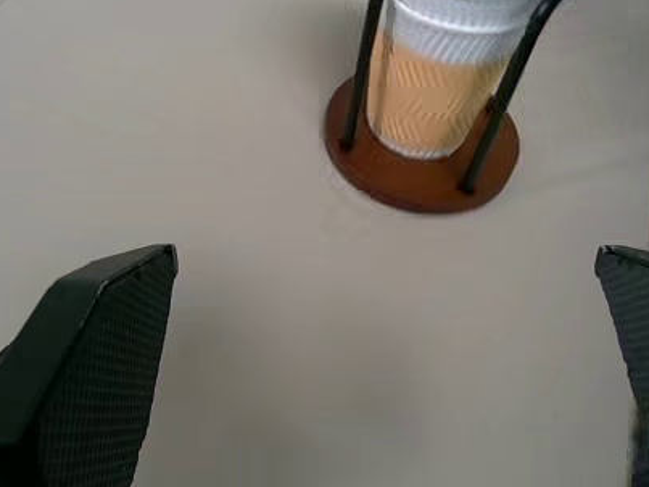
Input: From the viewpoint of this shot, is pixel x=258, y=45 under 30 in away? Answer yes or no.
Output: Yes
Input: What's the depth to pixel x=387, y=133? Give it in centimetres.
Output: I'd estimate 31.9 cm.
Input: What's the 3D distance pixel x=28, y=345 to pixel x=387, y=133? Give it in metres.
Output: 0.268 m or so.
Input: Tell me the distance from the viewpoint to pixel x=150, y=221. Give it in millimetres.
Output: Around 289 mm.
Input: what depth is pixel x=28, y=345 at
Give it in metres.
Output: Its depth is about 0.068 m.
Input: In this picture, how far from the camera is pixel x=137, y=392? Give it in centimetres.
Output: It's roughly 8.6 cm from the lens.
